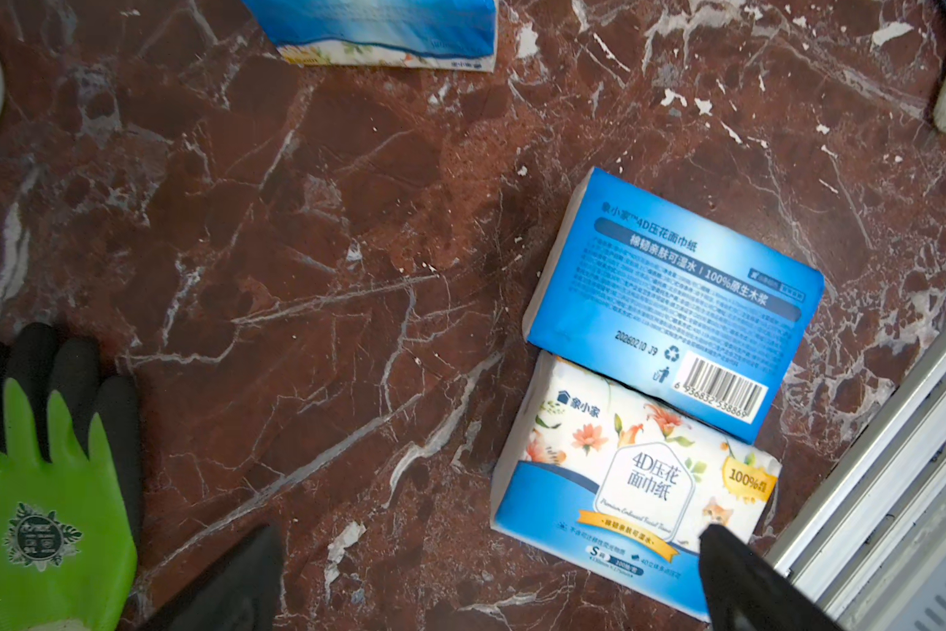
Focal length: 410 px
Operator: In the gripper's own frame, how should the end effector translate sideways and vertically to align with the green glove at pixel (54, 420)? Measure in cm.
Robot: Go 27.1 cm left and 8.2 cm down.
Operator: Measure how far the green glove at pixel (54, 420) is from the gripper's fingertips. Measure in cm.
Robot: approx 31.4 cm
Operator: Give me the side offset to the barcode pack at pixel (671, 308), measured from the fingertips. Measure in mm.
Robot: From here, 88 mm right.
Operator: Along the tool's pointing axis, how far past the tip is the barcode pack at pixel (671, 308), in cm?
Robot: That'd be 12.2 cm.
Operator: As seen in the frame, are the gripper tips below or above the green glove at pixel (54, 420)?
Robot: In the frame, the gripper tips are below the green glove at pixel (54, 420).
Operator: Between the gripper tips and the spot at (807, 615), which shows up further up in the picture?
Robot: The gripper tips are further up in the picture.
